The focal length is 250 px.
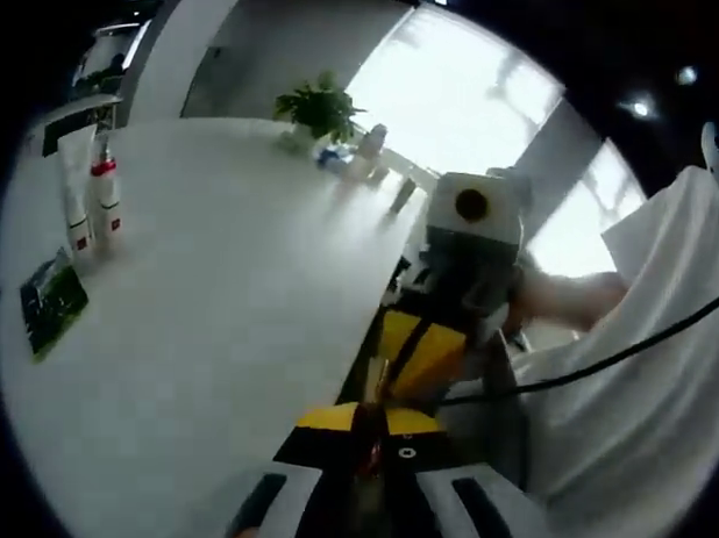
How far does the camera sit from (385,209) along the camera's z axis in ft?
2.883

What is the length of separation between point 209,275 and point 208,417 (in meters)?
0.192

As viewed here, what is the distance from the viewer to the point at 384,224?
75.3cm

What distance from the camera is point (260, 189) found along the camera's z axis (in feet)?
1.782

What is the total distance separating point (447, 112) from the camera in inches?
70.26

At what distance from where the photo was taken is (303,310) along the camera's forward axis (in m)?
0.338

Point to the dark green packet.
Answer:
(52,302)

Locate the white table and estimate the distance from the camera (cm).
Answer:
(221, 339), 24.1 cm

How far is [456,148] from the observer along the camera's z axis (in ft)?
6.197

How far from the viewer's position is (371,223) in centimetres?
70.5

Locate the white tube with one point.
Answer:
(76, 187)

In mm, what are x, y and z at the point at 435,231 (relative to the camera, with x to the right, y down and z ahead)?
(59, -30, 184)

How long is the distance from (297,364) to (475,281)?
8.50 inches

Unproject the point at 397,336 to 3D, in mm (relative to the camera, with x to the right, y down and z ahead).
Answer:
(21, 38, 136)

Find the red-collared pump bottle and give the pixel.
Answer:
(106, 196)

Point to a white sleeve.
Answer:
(640, 374)

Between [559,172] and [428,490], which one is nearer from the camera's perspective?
[428,490]

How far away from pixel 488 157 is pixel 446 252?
7.154 feet

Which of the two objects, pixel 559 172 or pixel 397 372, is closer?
pixel 397 372

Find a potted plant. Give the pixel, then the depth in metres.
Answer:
(319, 109), 0.859 metres

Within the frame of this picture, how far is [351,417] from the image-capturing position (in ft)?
0.291

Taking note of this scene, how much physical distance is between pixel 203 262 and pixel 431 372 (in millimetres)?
333
